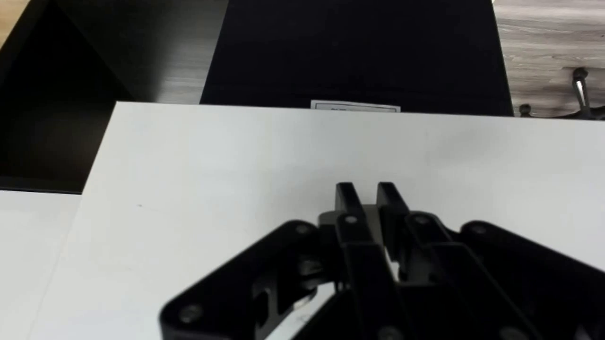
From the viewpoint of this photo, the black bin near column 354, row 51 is 38.1 cm away.
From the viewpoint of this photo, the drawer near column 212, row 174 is 20.6 cm away.
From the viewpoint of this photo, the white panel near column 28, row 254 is 41.8 cm away.
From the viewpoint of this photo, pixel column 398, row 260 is 13.9 cm away.
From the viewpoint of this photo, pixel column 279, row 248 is 10.8 cm away.
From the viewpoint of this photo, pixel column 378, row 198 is 16.5 cm away.
